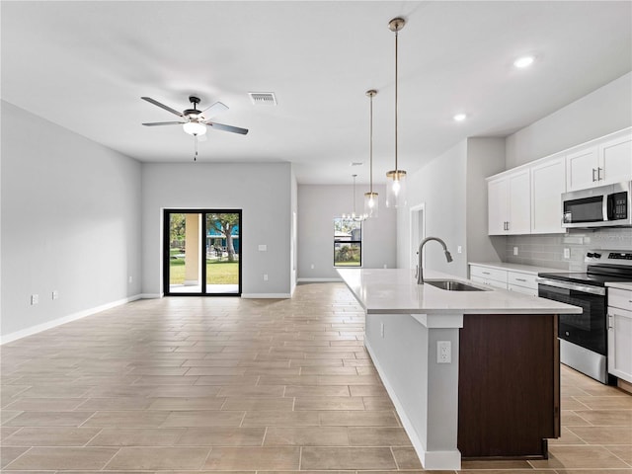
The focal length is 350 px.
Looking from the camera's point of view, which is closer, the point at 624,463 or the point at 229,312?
the point at 624,463

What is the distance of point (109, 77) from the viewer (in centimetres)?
346

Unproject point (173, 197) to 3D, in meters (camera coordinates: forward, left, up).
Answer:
(7.41, 3.06, 0.86)

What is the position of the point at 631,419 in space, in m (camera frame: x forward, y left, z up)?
(2.40, -2.19, -1.27)

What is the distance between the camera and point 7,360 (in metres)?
3.53

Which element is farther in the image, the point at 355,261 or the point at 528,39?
the point at 355,261

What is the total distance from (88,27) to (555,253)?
5.31 metres

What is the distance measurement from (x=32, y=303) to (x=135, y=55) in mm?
3574

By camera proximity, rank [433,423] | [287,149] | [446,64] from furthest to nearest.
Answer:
[287,149] → [446,64] → [433,423]

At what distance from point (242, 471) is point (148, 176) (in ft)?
22.6

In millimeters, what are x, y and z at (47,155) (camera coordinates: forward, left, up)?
(4785, 3715, 1129)

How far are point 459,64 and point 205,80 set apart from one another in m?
2.48

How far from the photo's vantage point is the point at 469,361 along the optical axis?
193cm

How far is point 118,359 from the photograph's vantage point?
11.8ft

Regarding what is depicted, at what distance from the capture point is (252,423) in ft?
7.75

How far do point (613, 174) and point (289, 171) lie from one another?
5.45 m

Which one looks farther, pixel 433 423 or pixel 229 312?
pixel 229 312

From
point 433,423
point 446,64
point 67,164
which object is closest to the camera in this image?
point 433,423

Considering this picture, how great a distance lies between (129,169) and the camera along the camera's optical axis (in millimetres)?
6965

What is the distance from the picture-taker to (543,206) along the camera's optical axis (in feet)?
13.5

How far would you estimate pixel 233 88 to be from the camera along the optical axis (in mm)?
3740

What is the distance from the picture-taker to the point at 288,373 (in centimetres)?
321

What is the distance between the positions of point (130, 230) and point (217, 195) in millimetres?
1862
